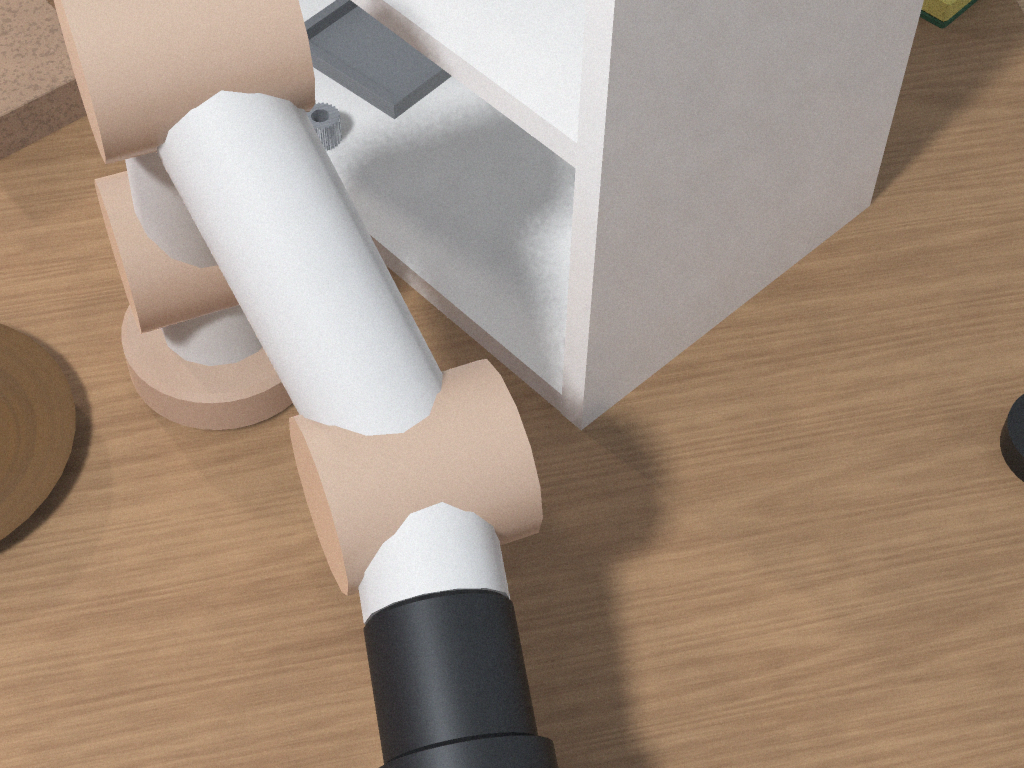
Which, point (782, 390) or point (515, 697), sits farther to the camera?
point (782, 390)

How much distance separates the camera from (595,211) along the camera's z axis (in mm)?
875

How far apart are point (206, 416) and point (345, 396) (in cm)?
25.1

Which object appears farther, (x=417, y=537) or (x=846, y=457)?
(x=846, y=457)

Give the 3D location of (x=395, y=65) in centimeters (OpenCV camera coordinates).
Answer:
(-8.3, -22.6, 119.3)

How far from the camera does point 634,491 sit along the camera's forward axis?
3.281ft

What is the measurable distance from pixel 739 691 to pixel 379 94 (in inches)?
19.23

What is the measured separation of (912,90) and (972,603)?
425mm

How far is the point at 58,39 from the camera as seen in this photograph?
118.2cm

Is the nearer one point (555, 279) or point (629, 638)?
point (629, 638)

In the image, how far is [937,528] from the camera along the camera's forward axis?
98.7 centimetres

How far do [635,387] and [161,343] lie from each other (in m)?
0.291

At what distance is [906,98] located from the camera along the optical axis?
1210 millimetres

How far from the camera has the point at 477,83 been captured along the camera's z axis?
0.893m

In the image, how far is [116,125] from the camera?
0.742 metres

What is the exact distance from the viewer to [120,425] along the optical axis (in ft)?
3.361

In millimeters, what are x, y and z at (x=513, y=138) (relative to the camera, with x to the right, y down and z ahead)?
(1, -168, 1154)
